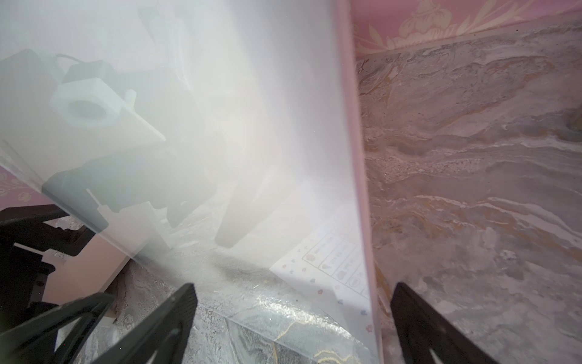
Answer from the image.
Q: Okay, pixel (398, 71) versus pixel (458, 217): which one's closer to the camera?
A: Pixel (458, 217).
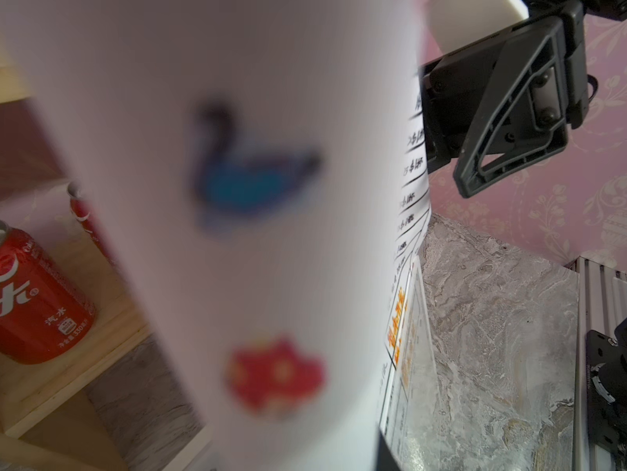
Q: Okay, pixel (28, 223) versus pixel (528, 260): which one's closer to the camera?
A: Pixel (28, 223).
